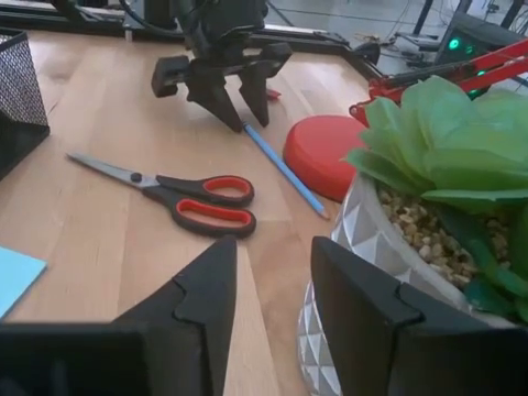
- lateral correction for the thin blue pen: right 51 mm
- offset to the plant near (x=495, y=152), gripper frame: right 71 mm, up 30 mm and forward 14 mm
- the scissors lateral offset from jaws: left 58 mm
- remaining fingertip advance to the thin blue pen: 222 mm
